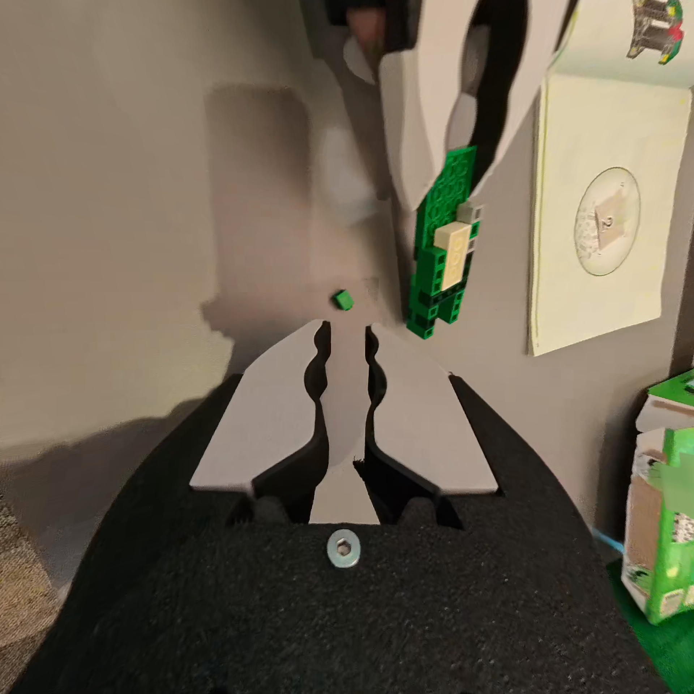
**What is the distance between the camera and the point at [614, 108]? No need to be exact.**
Around 22 centimeters

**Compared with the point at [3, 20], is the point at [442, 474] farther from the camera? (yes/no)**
No

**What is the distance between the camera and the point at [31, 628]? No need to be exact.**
Around 77 centimeters

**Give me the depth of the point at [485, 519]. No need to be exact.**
Around 6 centimeters

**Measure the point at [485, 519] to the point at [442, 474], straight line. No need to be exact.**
Around 1 centimeter

